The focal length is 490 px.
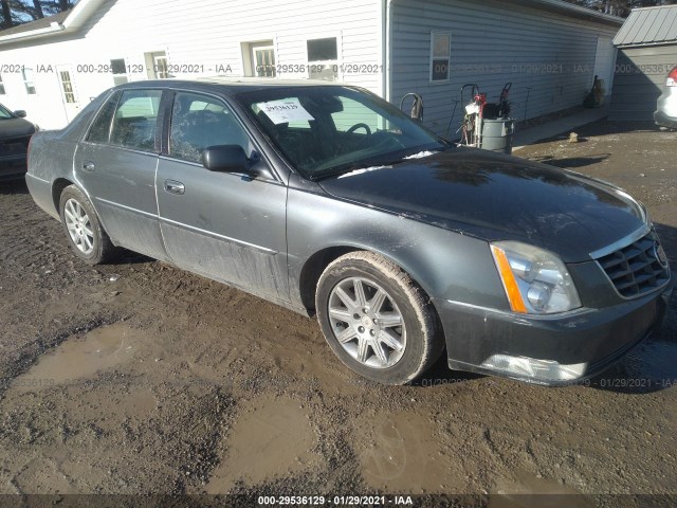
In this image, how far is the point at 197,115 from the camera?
3480mm

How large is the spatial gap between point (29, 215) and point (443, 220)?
21.1ft

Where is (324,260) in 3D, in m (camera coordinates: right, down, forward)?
(-0.08, 0.04, 2.91)

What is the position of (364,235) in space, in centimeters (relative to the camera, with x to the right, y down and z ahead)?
(14, -10, 259)

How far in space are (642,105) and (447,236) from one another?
47.5 feet

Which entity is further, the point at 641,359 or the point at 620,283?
the point at 641,359

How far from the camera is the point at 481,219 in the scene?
2.42 meters

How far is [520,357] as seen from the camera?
2.29m

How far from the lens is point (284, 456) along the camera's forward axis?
2.33 m

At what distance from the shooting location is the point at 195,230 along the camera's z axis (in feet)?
11.2

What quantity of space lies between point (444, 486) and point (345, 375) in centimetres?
94

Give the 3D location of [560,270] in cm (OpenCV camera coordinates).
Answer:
(100, 7, 222)

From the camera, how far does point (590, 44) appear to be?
1933 centimetres

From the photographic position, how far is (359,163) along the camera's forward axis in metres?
3.11

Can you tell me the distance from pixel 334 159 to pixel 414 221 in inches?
34.9

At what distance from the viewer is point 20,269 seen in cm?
473

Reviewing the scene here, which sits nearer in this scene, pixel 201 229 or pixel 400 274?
pixel 400 274

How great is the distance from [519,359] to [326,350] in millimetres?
1284

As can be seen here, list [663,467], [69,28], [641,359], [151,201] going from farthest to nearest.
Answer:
[69,28]
[151,201]
[641,359]
[663,467]

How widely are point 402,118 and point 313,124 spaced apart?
93 cm

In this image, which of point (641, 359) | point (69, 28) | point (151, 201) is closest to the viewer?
point (641, 359)

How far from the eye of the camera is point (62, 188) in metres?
4.75

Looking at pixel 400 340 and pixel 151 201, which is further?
pixel 151 201
